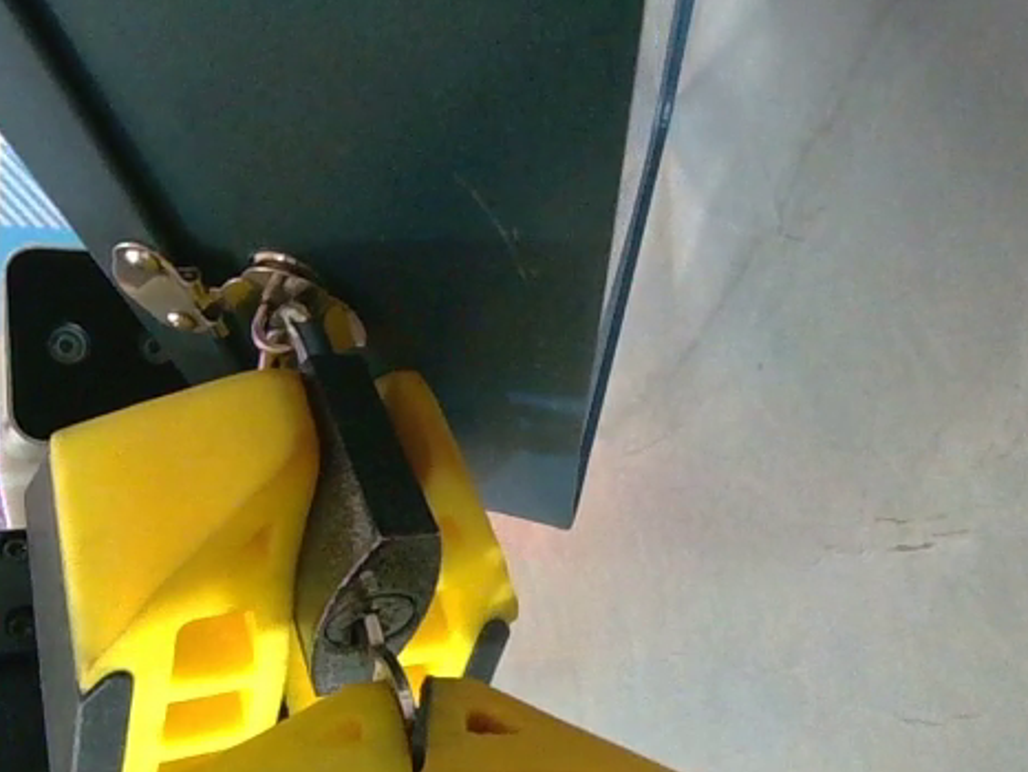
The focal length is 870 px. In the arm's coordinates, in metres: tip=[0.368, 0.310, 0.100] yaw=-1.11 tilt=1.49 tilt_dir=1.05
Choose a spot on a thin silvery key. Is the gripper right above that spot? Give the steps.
Thin silvery key: pixel (400, 682)
Where the gripper would land: (416, 731)
Gap right in the picture ≈ 0.005 m
Gap up in the picture ≈ 0.004 m
Picture right, in the arm's axes = (cos(yaw), sin(yaw)) = (cos(-1.11), sin(-1.11)) = (0.445, -0.896)
Picture up, in the arm's axes = (-sin(yaw), cos(yaw)) = (0.896, 0.445)
Move = gap right × picture right + gap up × picture up = 0.005 × (0.445, -0.896) + 0.004 × (0.896, 0.445) = (0.006, -0.003) m
Goal = tip + move = (0.368, 0.310) + (0.006, -0.003) = (0.374, 0.307) m
Distance to move = √(0.006² + (-0.003)²) = 0.007 m
Lined up (within 0.02 m)? 0.007 < 0.02, so yes
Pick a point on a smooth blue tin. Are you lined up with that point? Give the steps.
Smooth blue tin: pixel (369, 71)
Where the gripper would land: (416, 731)
Gap right in the picture ≈ 0.043 m, after correcting for the viewing angle (in raw pixels, the point is left of the landing spot)
Gap up in the picture ≈ 0.051 m
Picture right, in the arm's axes = (cos(yaw), sin(yaw)) = (cos(-1.11), sin(-1.11)) = (0.445, -0.896)
Picture up, in the arm's axes = (-sin(yaw), cos(yaw)) = (0.896, 0.445)
Move = gap right × picture right + gap up × picture up = 0.043 × (0.445, -0.896) + 0.051 × (0.896, 0.445) = (0.065, -0.016) m
Goal = tip + move = (0.368, 0.310) + (0.065, -0.016) = (0.433, 0.294) m
Distance to move = √(0.065² + (-0.016)²) = 0.067 m
Lined up (within 0.02 m)? 0.067 ≥ 0.02, so no
